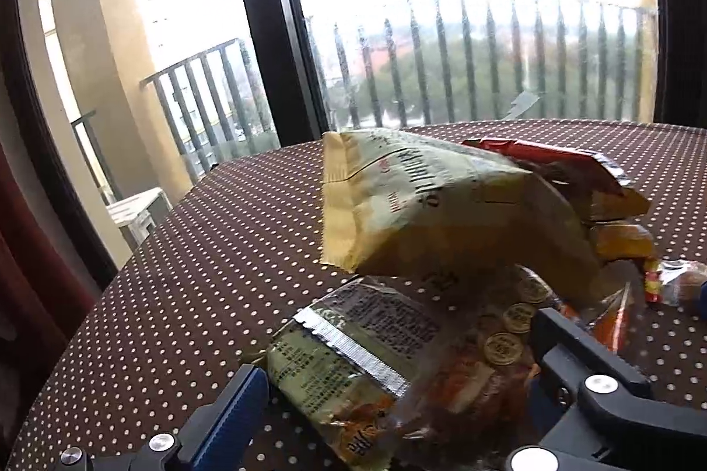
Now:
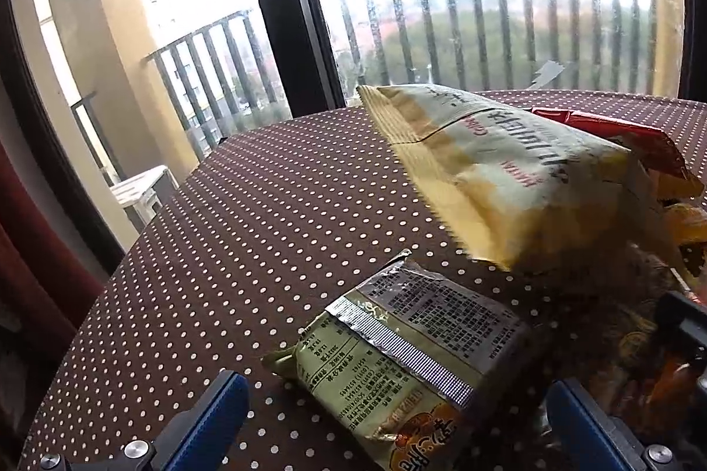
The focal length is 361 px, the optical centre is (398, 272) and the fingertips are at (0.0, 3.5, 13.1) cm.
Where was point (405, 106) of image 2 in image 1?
[351, 149]
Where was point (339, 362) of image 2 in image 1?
[302, 361]
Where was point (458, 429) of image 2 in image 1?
[397, 417]
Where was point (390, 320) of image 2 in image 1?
[346, 327]
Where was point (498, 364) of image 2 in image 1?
[433, 364]
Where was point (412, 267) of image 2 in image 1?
[370, 282]
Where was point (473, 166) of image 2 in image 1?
[370, 197]
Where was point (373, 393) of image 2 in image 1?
[328, 386]
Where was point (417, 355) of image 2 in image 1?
[367, 356]
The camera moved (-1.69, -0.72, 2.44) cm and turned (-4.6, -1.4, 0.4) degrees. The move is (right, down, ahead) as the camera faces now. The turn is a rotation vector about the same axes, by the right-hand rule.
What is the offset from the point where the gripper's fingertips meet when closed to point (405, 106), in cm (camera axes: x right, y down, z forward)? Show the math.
In image 1: (351, 149)
Lens distortion: too large to triangulate
Estimated depth: about 16.4 cm
Right of the camera: about 0.3 cm
Down from the camera: about -8.1 cm
Offset = (right, down, depth) - fingertips = (0.3, -8.1, 16.4) - (0.0, 3.5, 13.1) = (0.3, -11.6, 3.3) cm
Between the fingers? no
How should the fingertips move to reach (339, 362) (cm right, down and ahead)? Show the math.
In image 1: (302, 361)
Lens distortion: small
Corrected for the turn = (302, 361) rotated by (4.6, 1.4, -0.4) degrees = (313, 331)
Parallax in y = 331 - 362 = -31 px
Pixels from centre = 331 - 272 = 59 px
Depth = (focal length * move down - pixels from centre * move ahead) / parallax = (361 * (-0.72) - 59 * 2.44) / (-31) = (-259.92 - 143.96) / (-31) = -403.88 / (-31) = 13.0 cm
Right of the camera: about -2.2 cm
Down from the camera: about 3.4 cm
Offset = (right, down, depth) - fingertips = (-2.2, 3.4, 13.0) - (0.0, 3.5, 13.1) = (-2.2, -0.1, -0.1) cm
Between the fingers? maybe
